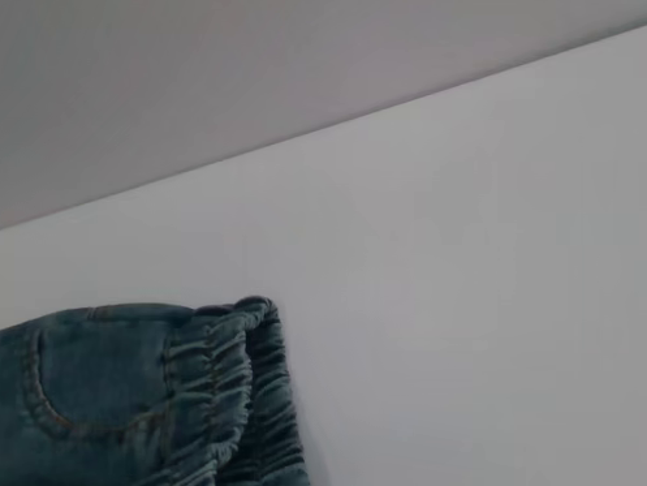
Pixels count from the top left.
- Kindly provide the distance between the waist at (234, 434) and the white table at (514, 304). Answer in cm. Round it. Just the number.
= 13
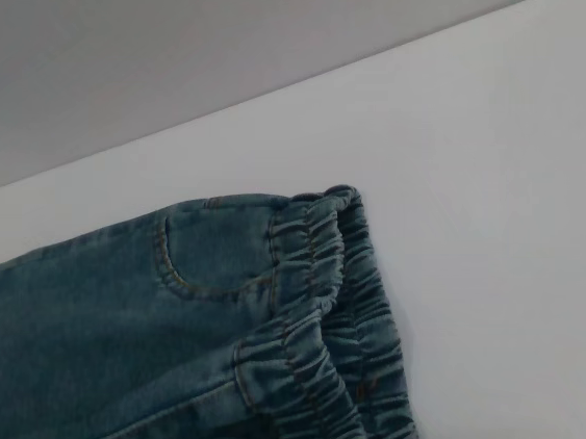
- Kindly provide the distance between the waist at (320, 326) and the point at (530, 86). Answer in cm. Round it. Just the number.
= 19
